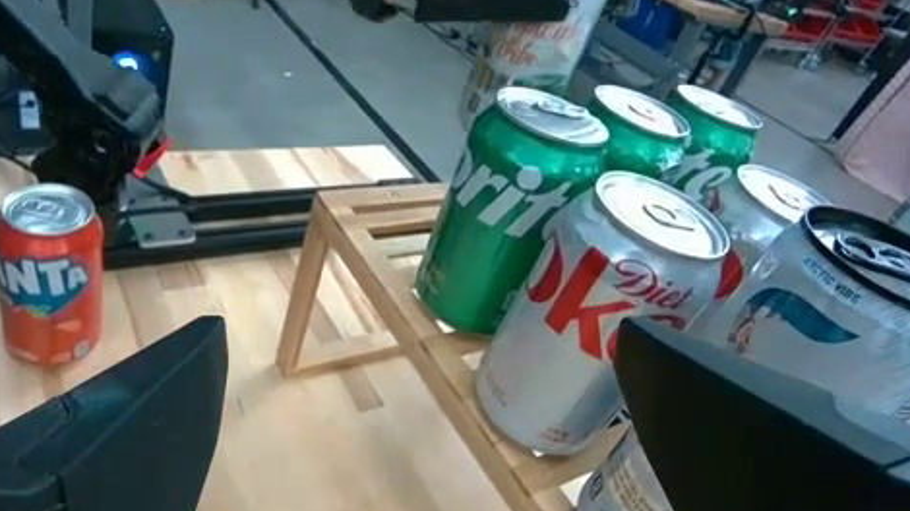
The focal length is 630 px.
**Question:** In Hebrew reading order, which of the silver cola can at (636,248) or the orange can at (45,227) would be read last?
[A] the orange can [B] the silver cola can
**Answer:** [A]

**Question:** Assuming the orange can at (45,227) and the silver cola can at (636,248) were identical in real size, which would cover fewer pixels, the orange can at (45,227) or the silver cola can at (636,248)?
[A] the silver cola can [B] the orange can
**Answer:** [B]

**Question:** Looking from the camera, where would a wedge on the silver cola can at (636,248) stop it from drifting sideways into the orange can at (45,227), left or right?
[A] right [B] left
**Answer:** [B]

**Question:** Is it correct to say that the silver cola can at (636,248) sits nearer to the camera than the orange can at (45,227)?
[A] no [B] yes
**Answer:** [B]

